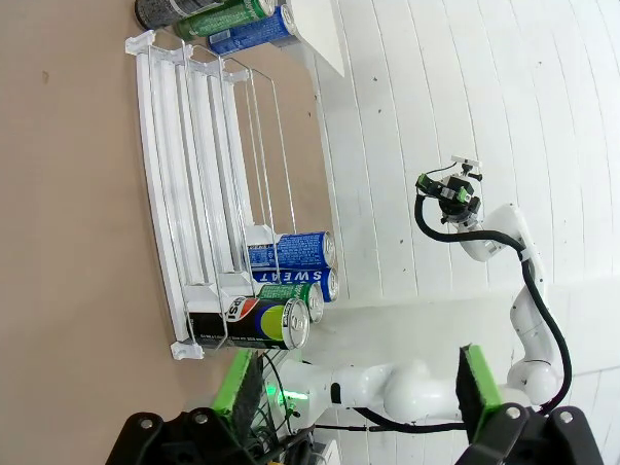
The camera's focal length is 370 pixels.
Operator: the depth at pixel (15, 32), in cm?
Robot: Its depth is about 21.7 cm.
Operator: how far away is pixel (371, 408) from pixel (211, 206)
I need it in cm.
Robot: Straight line: 70.2 cm.
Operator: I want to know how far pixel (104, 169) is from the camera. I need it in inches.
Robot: Close to 12.9 in.
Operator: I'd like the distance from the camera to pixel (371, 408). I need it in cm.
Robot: I'd say 89.1 cm.
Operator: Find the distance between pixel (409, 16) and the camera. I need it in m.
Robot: The depth is 1.733 m.
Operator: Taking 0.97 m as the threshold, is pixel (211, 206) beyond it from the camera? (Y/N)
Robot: N
